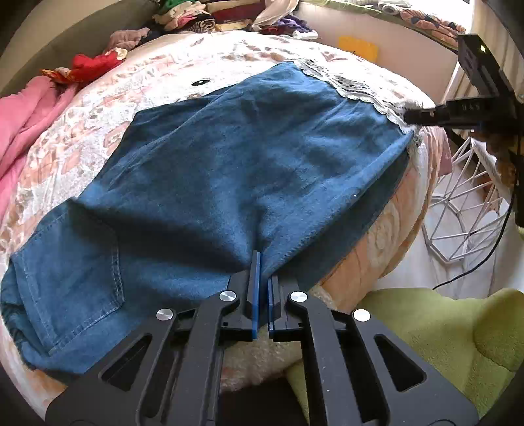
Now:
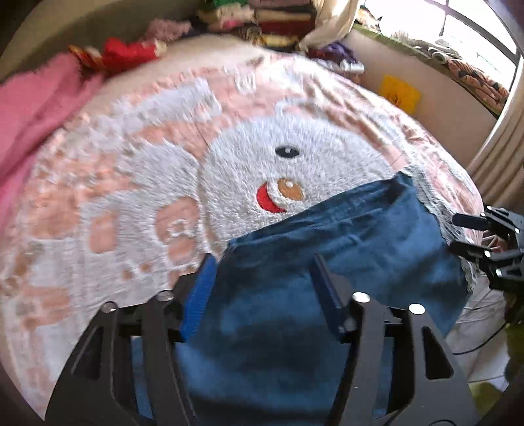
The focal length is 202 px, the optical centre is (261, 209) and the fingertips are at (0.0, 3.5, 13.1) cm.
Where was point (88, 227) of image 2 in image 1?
[63, 164]
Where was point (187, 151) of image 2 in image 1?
[131, 102]
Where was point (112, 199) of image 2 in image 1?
[80, 142]
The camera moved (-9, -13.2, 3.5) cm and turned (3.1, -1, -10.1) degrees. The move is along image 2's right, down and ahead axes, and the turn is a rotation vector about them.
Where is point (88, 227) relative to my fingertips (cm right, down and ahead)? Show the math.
Same point in image 1: (63, 164)
Lens distortion: too large to triangulate
Estimated depth ≈ 16.4 cm
Right of the camera ≈ -19.3 cm
Down from the camera ≈ 2.0 cm
From the fingertips = (right, down, depth) − fingertips = (-19.3, 2.0, 16.4) − (0.0, 3.5, 13.1) = (-19.3, -1.5, 3.3) cm
Between the fingers? no
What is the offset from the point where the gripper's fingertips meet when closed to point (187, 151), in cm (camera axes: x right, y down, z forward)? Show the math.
Same point in image 1: (131, 102)
Lens distortion: too large to triangulate
Estimated depth ≈ 23.5 cm
Right of the camera ≈ -9.3 cm
Down from the camera ≈ -7.3 cm
From the fingertips = (right, down, depth) − fingertips = (-9.3, -7.3, 23.5) − (0.0, 3.5, 13.1) = (-9.3, -10.8, 10.4) cm
Between the fingers? no
